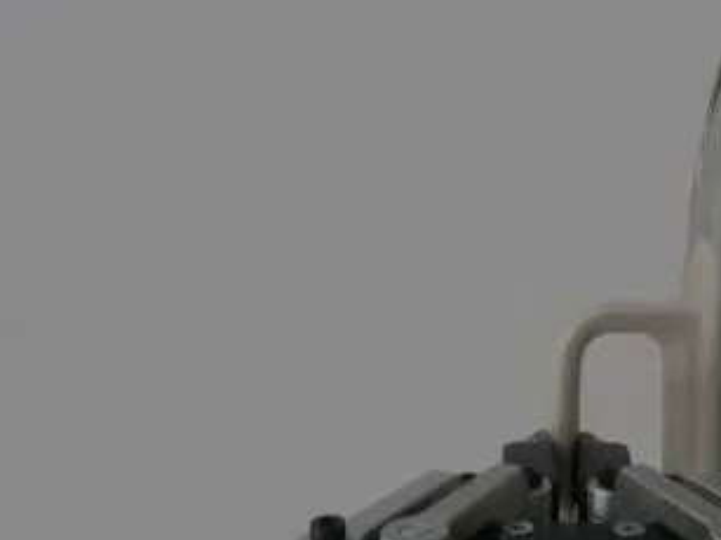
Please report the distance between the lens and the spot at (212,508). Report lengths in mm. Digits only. 541
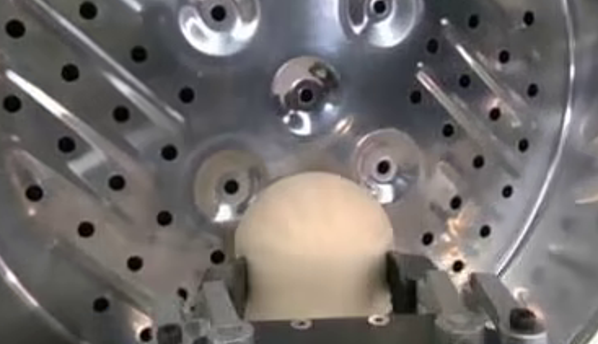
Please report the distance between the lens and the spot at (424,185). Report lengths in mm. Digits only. 260
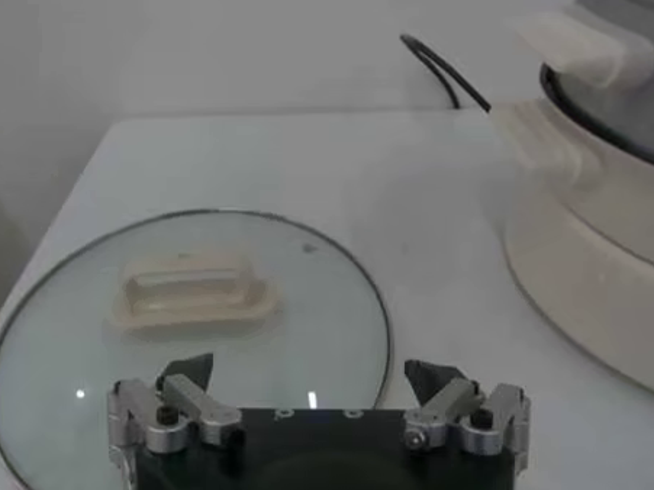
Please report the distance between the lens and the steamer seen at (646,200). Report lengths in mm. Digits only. 269
